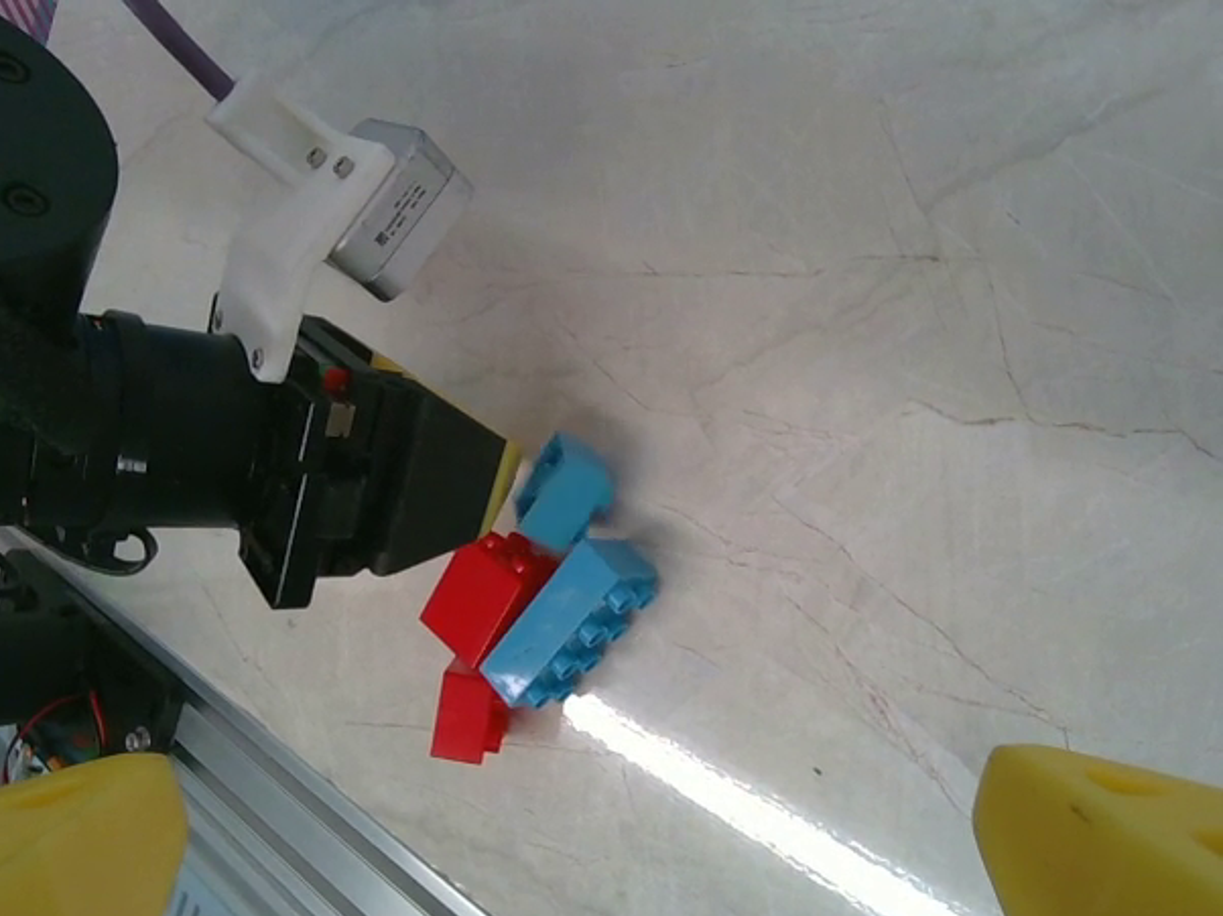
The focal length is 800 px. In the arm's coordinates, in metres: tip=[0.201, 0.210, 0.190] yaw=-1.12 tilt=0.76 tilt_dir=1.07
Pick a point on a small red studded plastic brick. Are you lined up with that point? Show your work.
Small red studded plastic brick: at (472, 726)
Spot straight below the gripper: (858, 668)
Gap right in the picture ≈ -0.129 m
Gap up in the picture ≈ -0.022 m
Picture right, in the arm's axes = (cos(yaw), sin(yaw)) = (cos(-1.12), sin(-1.12)) = (0.436, -0.900)
Picture up, in the arm's axes = (-sin(yaw), cos(yaw)) = (0.900, 0.436)
Move = gap right × picture right + gap up × picture up = -0.129 × (0.436, -0.900) + (-0.022) × (0.900, 0.436) = (-0.076, 0.107) m
Target = tip + move = (0.201, 0.210) + (-0.076, 0.107) = (0.125, 0.317) m
Length of the move = √((-0.076)² + 0.107²) = 0.131 m
Lined up (within 0.02 m)? 0.131 ≥ 0.02, so no
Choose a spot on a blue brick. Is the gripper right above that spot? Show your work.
Blue brick: at (565, 630)
Spot straight below the gripper: (858, 668)
Gap right in the picture ≈ -0.088 m
Gap up in the picture ≈ 0.013 m
Picture right, in the arm's axes = (cos(yaw), sin(yaw)) = (cos(-1.12), sin(-1.12)) = (0.436, -0.900)
Picture up, in the arm's axes = (-sin(yaw), cos(yaw)) = (0.900, 0.436)
Move = gap right × picture right + gap up × picture up = -0.088 × (0.436, -0.900) + 0.013 × (0.900, 0.436) = (-0.027, 0.085) m
Target = tip + move = (0.201, 0.210) + (-0.027, 0.085) = (0.174, 0.295) m
Length of the move = √((-0.027)² + 0.085²) = 0.089 m
Lined up (within 0.02 m)? 0.089 ≥ 0.02, so no
